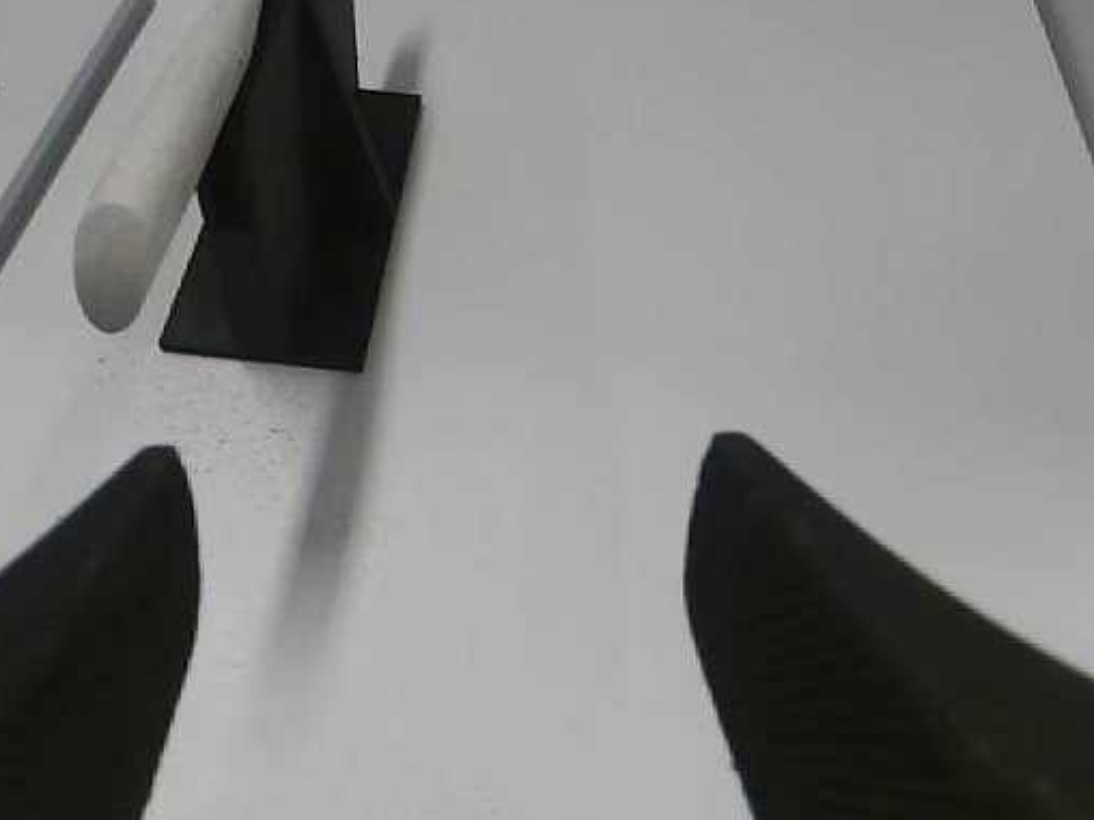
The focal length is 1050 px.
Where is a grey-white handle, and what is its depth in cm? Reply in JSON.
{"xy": [134, 214], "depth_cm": 24.9}
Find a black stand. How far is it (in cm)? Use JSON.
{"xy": [300, 188], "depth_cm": 39.0}
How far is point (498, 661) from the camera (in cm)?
33.3
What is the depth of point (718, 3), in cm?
55.0
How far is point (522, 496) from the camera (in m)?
0.369
